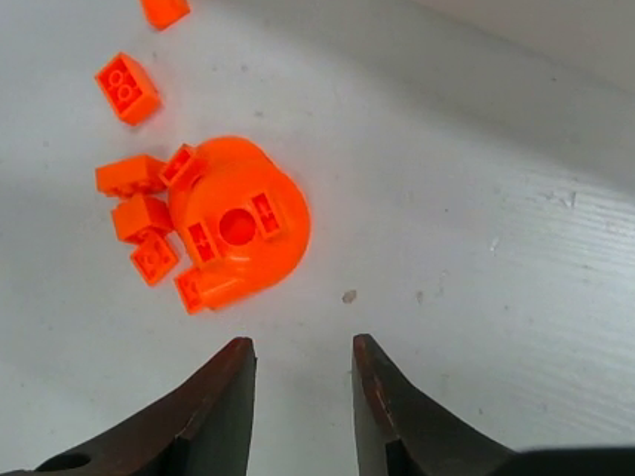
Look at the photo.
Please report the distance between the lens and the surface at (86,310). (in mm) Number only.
244
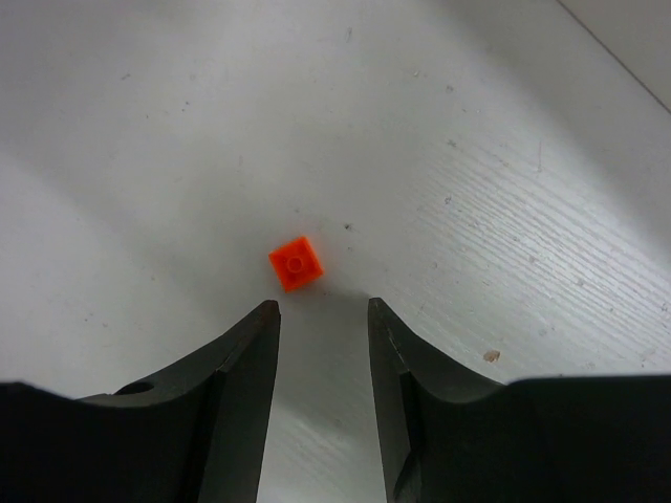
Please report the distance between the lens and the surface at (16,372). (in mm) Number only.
175
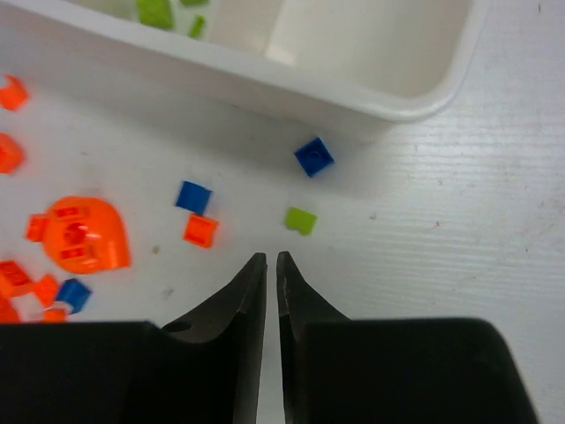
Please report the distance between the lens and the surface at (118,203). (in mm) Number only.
217
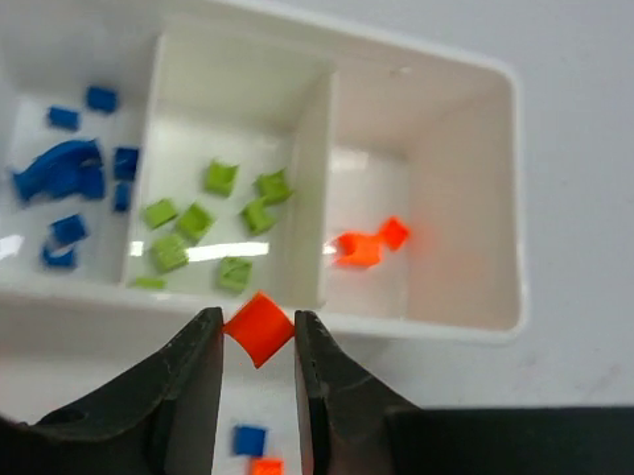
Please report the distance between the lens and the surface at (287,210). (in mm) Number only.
307
